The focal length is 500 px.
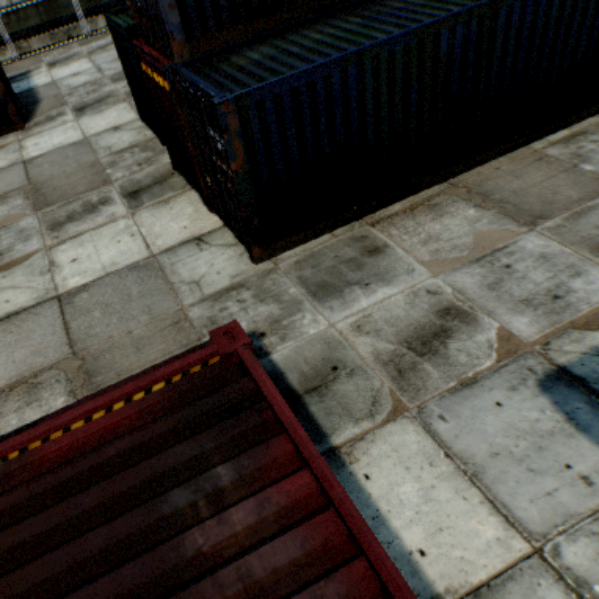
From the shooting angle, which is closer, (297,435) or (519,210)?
(297,435)

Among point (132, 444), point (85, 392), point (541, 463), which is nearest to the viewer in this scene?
point (132, 444)

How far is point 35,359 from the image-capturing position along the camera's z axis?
8.27 metres

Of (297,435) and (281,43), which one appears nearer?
(297,435)

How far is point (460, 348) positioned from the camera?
288 inches

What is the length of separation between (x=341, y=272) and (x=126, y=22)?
957 centimetres

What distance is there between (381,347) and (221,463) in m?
4.76

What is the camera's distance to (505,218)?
9463 millimetres

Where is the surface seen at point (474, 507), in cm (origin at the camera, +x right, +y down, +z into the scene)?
(190, 230, 559)

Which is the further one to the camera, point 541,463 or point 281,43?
point 281,43

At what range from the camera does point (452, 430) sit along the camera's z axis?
250 inches

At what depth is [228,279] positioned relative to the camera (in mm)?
9227

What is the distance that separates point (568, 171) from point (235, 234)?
6.47 meters

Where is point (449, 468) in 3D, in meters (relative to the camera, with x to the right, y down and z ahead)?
(1.73, 2.00, 5.97)

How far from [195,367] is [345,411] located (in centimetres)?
352

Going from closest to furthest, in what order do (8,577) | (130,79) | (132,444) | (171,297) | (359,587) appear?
1. (359,587)
2. (8,577)
3. (132,444)
4. (171,297)
5. (130,79)

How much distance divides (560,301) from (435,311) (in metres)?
1.75

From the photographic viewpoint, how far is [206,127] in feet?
28.8

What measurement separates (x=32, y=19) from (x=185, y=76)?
79.0 feet

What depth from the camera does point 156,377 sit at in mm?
3536

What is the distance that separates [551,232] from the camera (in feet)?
29.5

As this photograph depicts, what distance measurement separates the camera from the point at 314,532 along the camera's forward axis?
2.68 meters

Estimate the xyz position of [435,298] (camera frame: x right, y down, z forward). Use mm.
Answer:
(2088, 23, 8149)
